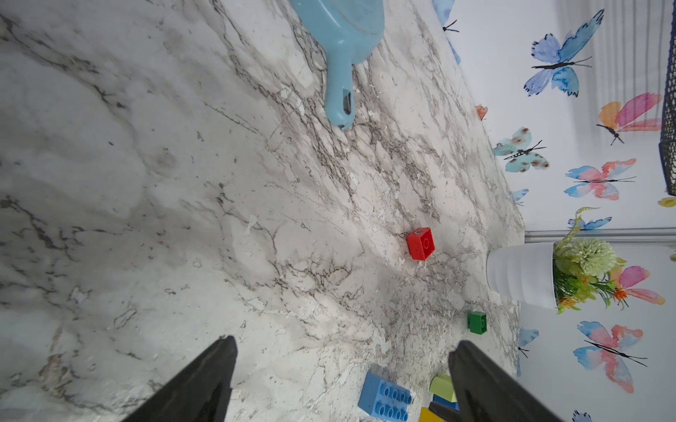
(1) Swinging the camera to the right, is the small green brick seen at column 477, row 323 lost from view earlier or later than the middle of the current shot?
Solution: Later
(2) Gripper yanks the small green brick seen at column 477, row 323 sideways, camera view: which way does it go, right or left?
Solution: Left
